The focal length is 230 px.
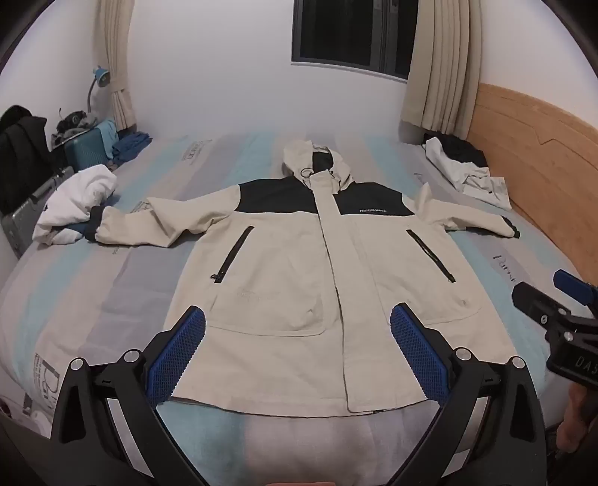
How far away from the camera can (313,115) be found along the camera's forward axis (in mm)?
1073

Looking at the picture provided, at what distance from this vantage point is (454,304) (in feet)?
1.051

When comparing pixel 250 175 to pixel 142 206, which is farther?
pixel 250 175

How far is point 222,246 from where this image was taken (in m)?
0.430

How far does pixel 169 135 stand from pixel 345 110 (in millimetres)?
1001

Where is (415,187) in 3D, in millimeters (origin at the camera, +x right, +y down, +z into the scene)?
(442, -221, 764)

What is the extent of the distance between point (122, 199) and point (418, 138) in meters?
1.509

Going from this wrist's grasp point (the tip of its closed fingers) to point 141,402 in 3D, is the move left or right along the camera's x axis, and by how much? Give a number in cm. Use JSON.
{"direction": "left", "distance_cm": 4.4}

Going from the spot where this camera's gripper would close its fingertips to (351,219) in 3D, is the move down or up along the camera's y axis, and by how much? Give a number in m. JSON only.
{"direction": "up", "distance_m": 0.097}

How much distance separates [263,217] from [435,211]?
1.516 feet

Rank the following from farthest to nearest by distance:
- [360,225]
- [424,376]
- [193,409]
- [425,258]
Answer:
[360,225] → [425,258] → [193,409] → [424,376]

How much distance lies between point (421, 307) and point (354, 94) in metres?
1.123

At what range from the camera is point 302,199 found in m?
0.595

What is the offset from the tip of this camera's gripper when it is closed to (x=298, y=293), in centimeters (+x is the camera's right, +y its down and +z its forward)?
(0.1, 3.6, 20.9)

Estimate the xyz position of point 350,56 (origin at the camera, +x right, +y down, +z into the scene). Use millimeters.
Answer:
(286, -1013, 891)

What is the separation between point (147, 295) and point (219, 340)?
165mm

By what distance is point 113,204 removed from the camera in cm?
58.2

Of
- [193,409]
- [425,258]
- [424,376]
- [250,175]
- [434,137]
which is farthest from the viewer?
[434,137]

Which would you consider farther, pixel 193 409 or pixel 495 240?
pixel 495 240

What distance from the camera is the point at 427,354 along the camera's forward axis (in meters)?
0.070

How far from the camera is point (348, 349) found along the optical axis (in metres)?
0.270

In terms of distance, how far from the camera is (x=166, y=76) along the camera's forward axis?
837mm

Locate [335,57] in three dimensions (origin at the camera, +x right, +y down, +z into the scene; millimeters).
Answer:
(200, -989, 892)

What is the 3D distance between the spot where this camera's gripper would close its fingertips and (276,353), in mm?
168

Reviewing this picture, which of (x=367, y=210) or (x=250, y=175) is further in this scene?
(x=250, y=175)

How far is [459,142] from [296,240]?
1140mm

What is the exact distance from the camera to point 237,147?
955 millimetres
